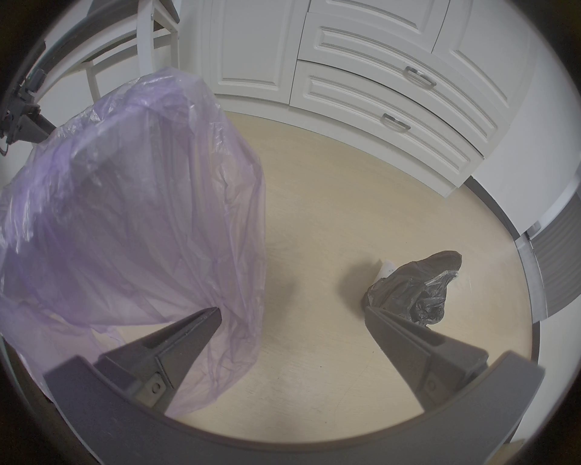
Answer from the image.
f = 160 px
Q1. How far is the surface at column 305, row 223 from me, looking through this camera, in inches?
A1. 12.7 inches

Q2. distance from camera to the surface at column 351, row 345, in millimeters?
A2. 210 millimeters

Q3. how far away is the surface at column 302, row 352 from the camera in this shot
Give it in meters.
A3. 0.198 meters

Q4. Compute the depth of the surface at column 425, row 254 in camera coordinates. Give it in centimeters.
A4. 33.5 centimeters

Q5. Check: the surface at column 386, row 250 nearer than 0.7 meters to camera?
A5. yes

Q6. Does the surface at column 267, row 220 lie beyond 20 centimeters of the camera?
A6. yes

